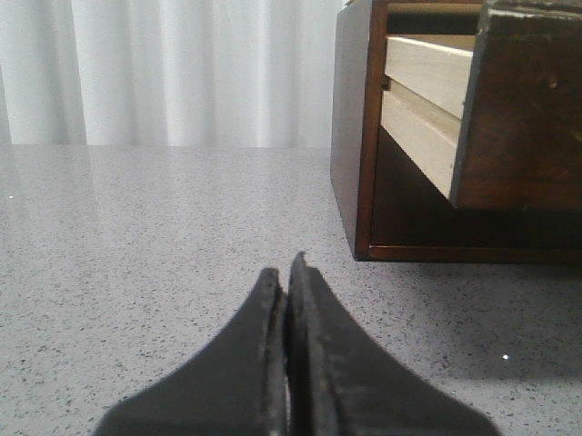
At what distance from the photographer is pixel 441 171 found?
202 mm

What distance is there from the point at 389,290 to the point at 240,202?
0.771 ft

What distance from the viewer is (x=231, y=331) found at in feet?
0.264

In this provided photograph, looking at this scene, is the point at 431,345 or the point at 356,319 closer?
the point at 431,345

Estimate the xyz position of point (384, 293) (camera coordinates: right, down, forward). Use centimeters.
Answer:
(6.7, 7.0, 32.4)

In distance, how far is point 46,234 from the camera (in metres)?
0.422

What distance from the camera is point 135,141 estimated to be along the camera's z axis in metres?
0.777

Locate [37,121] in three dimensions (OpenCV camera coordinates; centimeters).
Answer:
(-43.3, -13.1, 76.7)

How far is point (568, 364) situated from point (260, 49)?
61.0 centimetres

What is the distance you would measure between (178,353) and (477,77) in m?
0.211

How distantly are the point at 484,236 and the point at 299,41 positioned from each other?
47.5 cm

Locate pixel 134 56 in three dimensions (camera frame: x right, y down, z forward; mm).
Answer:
(-254, -228, 724)

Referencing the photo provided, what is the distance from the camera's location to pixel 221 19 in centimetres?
70.4

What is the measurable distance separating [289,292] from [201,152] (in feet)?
2.166

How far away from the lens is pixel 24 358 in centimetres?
25.5

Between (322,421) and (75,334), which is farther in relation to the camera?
(75,334)

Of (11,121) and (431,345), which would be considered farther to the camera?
(11,121)

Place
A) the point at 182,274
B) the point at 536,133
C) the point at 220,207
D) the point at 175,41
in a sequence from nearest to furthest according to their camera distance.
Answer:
the point at 536,133 → the point at 182,274 → the point at 220,207 → the point at 175,41

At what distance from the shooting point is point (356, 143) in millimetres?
369

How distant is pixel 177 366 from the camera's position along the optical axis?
249 millimetres

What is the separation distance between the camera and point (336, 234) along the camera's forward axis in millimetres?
424

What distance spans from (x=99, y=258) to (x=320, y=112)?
48.2 cm

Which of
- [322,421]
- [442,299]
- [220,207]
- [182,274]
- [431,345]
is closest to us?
[322,421]
